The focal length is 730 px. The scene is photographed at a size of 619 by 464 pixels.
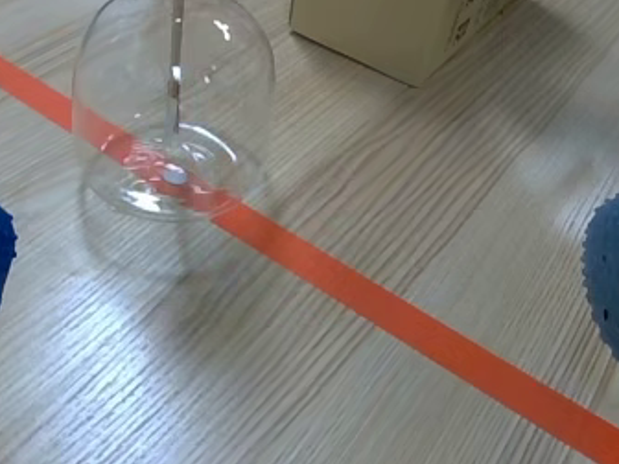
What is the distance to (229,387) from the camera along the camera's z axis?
0.288 meters

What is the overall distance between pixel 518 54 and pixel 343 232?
0.223 m

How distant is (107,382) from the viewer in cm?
28.1

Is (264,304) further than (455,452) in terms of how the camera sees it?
Yes

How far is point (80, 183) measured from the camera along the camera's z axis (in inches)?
13.88

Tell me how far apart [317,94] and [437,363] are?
18.9 centimetres

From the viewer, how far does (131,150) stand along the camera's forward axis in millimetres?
303

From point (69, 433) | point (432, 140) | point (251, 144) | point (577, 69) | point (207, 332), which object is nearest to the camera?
point (69, 433)

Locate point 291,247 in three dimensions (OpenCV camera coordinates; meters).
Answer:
(-0.009, 0.007, 0.344)

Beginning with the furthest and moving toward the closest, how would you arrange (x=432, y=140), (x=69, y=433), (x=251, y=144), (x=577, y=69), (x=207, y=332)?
(x=577, y=69) → (x=432, y=140) → (x=251, y=144) → (x=207, y=332) → (x=69, y=433)

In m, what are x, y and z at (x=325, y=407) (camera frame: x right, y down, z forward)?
(0.005, 0.068, 0.288)

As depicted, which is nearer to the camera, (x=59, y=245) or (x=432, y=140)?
(x=59, y=245)

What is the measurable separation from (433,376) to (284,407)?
6.5cm

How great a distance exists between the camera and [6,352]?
0.927 ft

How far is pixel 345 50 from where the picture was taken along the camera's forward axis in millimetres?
460

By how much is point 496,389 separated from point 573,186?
0.149m

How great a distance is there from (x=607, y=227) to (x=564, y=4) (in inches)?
19.85

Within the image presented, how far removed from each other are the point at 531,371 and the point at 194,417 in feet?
0.467

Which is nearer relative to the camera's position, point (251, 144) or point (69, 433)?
point (69, 433)

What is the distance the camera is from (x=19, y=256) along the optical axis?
0.315 m

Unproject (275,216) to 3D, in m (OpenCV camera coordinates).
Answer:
(-0.017, -0.008, 0.356)

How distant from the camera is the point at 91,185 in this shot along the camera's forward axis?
1.101 ft

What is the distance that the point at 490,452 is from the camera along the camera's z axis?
286mm
